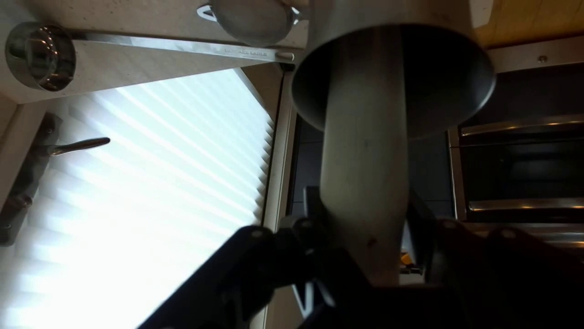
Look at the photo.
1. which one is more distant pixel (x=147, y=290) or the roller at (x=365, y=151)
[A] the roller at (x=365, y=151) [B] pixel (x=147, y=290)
[B]
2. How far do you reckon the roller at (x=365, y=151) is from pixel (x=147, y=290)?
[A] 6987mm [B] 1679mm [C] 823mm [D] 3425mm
[C]
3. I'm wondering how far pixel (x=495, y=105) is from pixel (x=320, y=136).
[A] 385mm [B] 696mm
[B]
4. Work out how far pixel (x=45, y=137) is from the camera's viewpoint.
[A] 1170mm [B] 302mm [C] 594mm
[C]
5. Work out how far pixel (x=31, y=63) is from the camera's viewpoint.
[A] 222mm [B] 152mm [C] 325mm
[C]
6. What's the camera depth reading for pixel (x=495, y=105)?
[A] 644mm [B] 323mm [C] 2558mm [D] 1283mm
[D]
